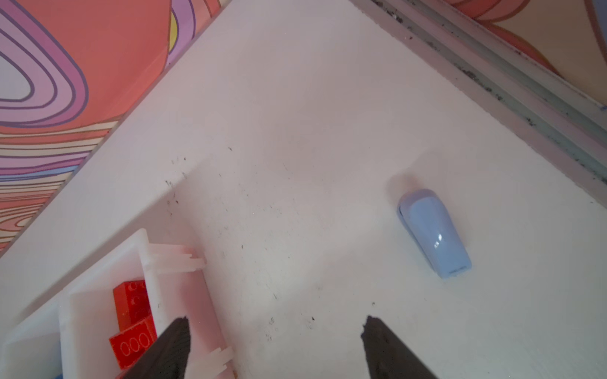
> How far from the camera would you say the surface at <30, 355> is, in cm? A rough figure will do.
Approximately 25 cm.
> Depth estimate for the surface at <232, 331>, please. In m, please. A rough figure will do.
It's 0.25 m away.
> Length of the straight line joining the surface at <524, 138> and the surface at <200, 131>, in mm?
Straight line: 328 mm.
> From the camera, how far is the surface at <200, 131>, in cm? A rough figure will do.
It's about 32 cm away.
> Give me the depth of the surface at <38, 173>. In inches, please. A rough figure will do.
Its depth is about 15 in.
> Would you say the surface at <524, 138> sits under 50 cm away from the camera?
Yep
